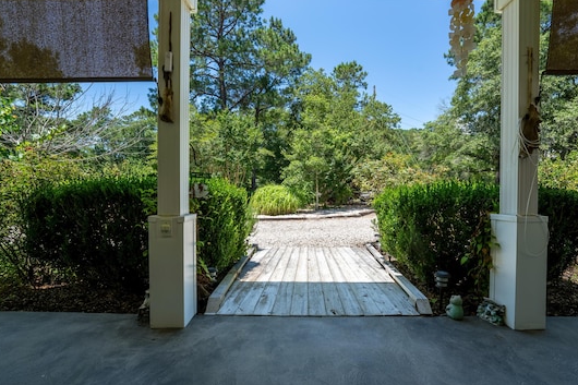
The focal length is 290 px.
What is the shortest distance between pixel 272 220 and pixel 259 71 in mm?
9363

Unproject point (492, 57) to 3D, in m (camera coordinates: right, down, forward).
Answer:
(6.48, -4.30, 8.98)

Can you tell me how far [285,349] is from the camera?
2.03 meters

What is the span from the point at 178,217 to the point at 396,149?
1600 centimetres

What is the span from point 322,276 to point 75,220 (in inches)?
108

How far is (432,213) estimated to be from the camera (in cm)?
291

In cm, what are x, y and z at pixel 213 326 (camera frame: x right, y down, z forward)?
(-62, 111, 239)

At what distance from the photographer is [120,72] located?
7.81 ft

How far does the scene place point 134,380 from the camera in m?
1.74

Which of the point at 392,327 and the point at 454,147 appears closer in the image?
the point at 392,327

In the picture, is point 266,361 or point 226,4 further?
point 226,4

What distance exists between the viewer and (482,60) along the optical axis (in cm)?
924

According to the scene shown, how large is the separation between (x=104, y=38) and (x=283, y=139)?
12.8 metres

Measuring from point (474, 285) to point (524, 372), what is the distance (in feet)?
3.57

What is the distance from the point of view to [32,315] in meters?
2.67

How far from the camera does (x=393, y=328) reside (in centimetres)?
229

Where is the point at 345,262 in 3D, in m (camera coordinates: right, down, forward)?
(0.84, 1.04, 4.23)

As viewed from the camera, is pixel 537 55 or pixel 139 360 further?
pixel 537 55

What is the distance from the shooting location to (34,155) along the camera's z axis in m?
3.41

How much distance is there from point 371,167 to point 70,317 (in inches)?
344

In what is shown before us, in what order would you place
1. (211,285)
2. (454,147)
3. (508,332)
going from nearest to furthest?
(508,332)
(211,285)
(454,147)

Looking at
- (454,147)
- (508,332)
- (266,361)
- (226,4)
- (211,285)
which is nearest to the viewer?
(266,361)

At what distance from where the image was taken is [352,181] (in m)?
11.1
